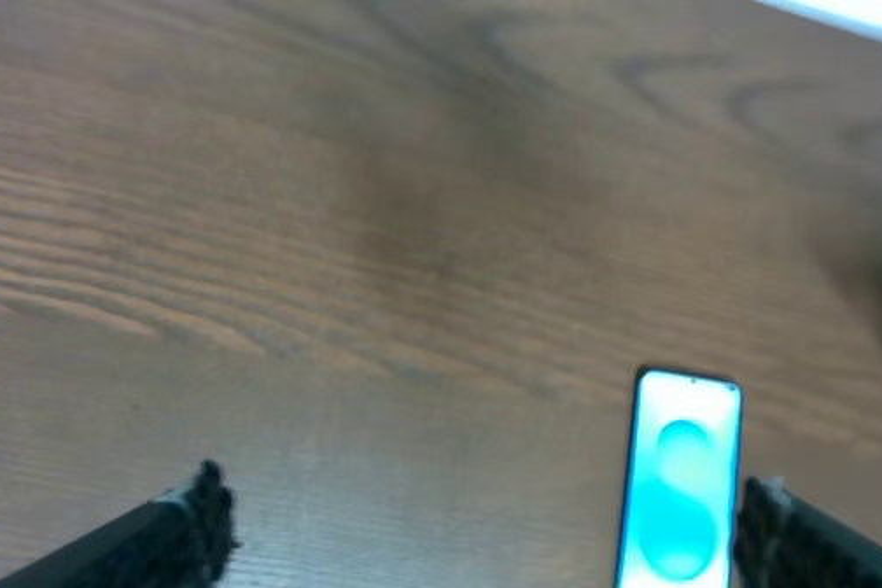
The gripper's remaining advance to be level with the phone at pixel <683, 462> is 22.2 centimeters.
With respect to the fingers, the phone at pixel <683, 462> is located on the right.
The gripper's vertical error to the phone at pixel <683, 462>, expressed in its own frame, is 17.9 centimeters down.
